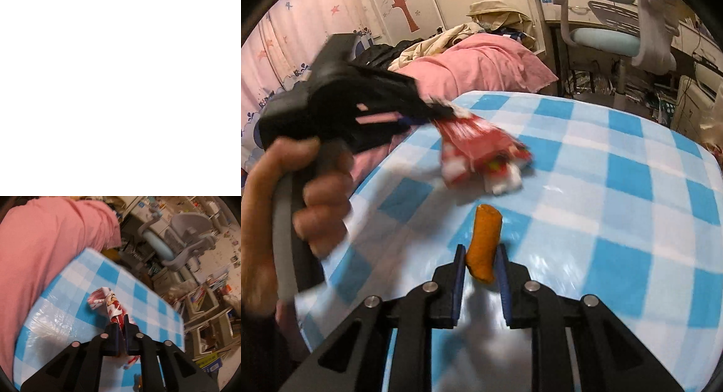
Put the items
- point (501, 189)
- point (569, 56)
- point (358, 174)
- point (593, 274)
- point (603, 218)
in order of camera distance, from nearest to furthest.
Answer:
point (593, 274)
point (603, 218)
point (501, 189)
point (358, 174)
point (569, 56)

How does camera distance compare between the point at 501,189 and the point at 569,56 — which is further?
the point at 569,56

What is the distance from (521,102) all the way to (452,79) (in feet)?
0.65

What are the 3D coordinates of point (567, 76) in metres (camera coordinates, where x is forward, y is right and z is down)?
(1.091, 0.621, -0.874)

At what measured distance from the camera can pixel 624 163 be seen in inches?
6.84

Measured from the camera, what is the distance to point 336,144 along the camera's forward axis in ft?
0.36

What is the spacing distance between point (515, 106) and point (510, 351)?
32.3 centimetres

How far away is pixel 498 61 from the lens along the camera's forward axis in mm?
480

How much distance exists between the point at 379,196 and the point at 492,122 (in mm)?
193

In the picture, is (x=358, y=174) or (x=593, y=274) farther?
(x=358, y=174)

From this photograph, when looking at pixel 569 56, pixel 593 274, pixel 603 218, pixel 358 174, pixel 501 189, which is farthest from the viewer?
pixel 569 56

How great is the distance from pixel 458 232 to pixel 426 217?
0.04m

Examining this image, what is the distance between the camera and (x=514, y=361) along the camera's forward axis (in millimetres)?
92

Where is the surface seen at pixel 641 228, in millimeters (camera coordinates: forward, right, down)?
(125, 142, 27)

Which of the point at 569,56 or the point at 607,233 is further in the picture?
the point at 569,56

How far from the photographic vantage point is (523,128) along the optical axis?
25.1 cm

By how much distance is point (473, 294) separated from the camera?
13.2cm

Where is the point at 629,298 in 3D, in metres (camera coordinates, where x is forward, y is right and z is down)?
(0.095, 0.111, 0.074)

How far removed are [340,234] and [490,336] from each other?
129mm

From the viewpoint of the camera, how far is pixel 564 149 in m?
0.21

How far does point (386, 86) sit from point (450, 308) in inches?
5.75

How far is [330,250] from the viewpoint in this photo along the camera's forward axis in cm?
9.9

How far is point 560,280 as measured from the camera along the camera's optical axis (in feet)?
0.40
